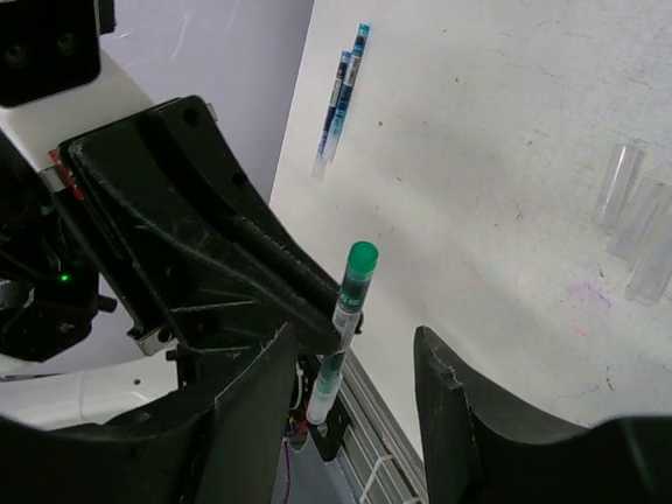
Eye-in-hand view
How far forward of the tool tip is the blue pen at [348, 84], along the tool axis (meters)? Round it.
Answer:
0.38
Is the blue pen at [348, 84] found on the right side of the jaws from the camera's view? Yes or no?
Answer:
No
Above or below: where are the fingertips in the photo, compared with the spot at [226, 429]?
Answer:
Above
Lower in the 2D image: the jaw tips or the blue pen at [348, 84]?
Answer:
The jaw tips
